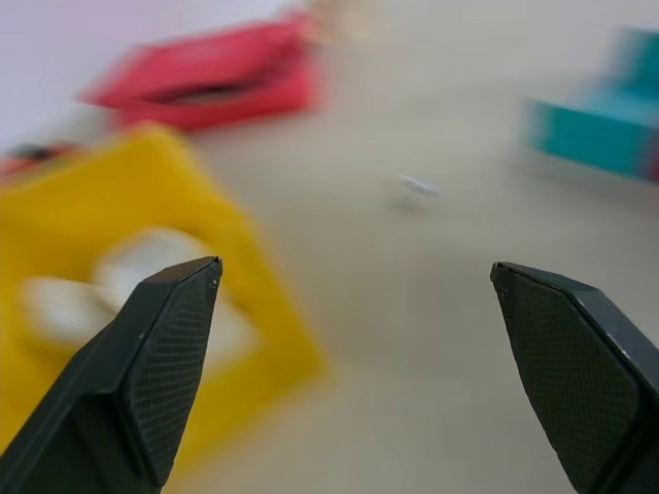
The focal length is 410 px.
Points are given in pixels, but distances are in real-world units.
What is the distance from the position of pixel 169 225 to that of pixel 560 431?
247mm

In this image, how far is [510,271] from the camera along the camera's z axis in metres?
0.093

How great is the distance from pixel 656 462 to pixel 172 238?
234mm

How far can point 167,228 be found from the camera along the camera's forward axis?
0.266 metres

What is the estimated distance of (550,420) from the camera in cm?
7.4

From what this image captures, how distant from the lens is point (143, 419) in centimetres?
6.0

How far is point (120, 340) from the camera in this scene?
62mm

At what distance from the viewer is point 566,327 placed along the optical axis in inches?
2.79

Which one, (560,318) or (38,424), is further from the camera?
(560,318)

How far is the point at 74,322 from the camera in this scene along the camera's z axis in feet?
0.701

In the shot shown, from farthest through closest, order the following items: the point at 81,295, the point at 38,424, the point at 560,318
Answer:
1. the point at 81,295
2. the point at 560,318
3. the point at 38,424

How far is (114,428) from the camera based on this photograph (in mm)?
58

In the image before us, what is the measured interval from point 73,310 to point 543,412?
8.93 inches

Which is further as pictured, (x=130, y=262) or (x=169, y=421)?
(x=130, y=262)

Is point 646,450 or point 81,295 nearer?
point 646,450

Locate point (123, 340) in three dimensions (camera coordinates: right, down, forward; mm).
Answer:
(-31, 14, 62)

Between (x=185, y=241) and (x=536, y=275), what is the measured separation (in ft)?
0.665

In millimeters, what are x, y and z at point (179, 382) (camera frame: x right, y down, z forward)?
(-26, 24, 72)

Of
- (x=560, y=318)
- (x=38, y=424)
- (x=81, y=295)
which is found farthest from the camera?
(x=81, y=295)

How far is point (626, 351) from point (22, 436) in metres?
0.086

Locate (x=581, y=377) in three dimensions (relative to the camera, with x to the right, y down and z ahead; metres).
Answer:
(0.043, 0.022, 0.067)

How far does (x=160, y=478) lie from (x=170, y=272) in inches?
1.52

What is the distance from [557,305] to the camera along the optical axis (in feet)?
0.243
